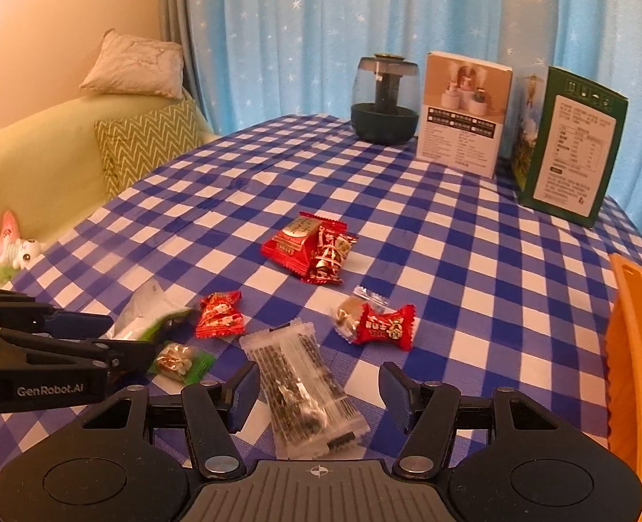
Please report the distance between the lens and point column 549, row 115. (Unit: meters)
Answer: 0.314 meters
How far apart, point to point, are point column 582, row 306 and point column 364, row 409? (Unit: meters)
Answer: 0.237 meters
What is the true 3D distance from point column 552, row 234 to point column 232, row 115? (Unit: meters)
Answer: 1.275 meters
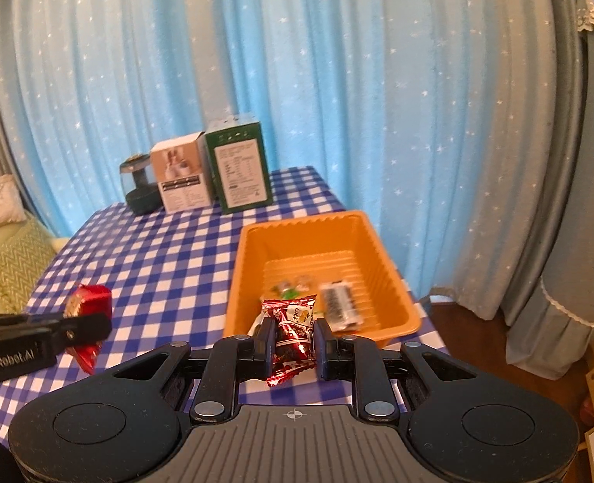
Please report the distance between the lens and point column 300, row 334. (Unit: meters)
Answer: 0.132 meters
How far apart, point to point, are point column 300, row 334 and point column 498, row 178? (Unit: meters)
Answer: 1.116 meters
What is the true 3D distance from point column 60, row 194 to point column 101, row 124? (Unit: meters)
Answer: 0.525 meters
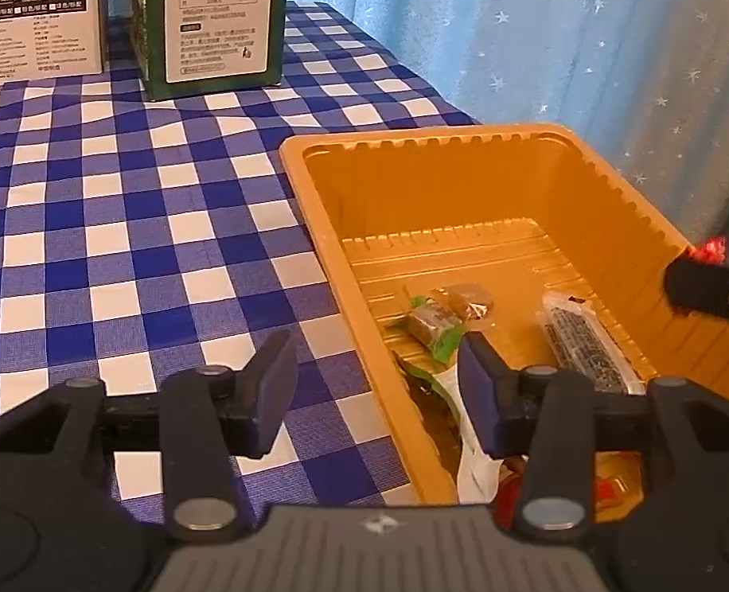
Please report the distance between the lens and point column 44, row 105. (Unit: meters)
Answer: 0.445 meters
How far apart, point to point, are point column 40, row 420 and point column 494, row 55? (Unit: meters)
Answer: 0.899 meters
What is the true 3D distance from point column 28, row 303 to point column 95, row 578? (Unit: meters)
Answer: 0.297 meters
